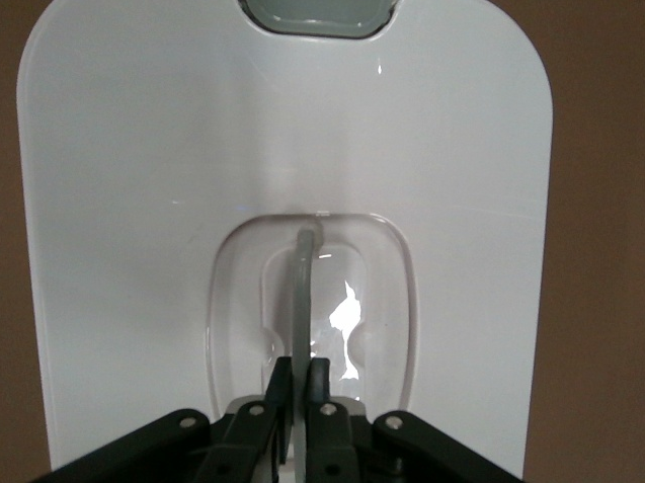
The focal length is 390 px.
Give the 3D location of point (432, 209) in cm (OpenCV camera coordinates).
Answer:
(5.1, -1.5, 18.2)

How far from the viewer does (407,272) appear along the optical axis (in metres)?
0.18

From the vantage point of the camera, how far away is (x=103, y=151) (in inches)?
6.16

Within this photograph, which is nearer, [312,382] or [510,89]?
[312,382]

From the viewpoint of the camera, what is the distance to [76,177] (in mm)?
157

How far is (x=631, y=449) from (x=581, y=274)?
0.688ft

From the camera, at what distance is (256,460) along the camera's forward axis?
9.2 cm

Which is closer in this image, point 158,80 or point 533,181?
point 158,80

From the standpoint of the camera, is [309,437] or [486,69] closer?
[309,437]

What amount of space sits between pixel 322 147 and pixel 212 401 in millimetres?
126

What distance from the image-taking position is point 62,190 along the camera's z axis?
15.7 cm

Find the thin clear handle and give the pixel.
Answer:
[301, 299]

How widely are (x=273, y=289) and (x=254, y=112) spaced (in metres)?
0.08

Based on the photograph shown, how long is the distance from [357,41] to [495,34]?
0.207ft

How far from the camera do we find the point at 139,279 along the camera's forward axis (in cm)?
16.6

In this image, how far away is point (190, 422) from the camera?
0.11 metres

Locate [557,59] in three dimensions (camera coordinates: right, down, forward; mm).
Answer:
(205, -159, 340)

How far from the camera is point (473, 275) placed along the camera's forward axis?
0.625 ft
